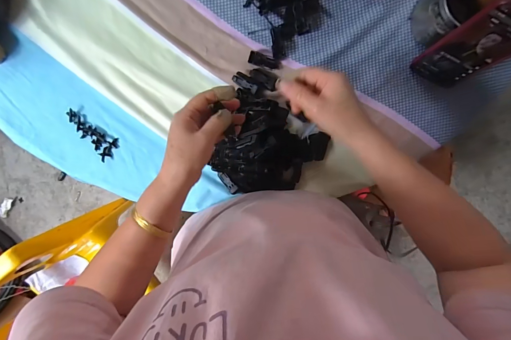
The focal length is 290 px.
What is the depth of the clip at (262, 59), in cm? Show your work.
Edges: (248, 55), (280, 67)
Real size ≈ 5.4 cm
Apparent size = √((280 − 248)² + (67 − 55)²) = 34 px
Distance from the camera = focal length × real size / apparent size = 290 × 5.4 / 34 = 46.1 cm
